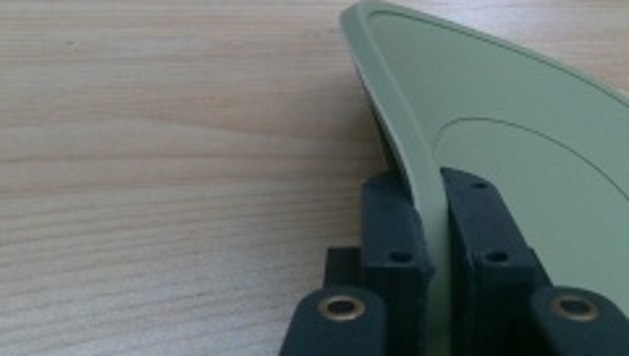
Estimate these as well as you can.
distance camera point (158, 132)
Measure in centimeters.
16.1 centimeters
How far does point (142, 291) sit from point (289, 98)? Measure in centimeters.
7.1 centimeters
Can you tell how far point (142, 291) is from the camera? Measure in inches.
5.4 inches
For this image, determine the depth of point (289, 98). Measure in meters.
0.174 meters
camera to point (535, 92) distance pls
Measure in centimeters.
17.2 centimeters
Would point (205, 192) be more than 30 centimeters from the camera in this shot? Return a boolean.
false
